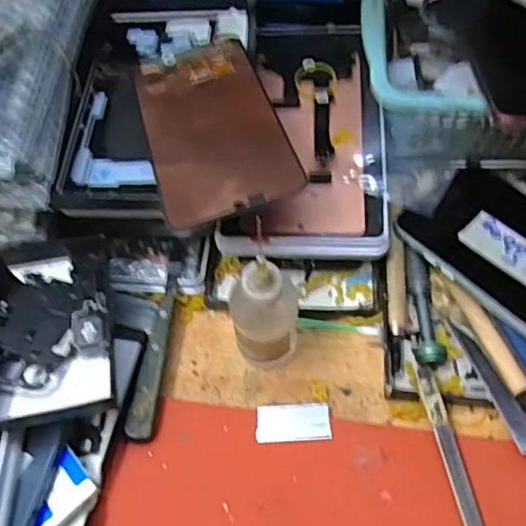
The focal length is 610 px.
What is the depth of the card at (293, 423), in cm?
32.8
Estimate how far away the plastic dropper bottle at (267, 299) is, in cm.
30.6
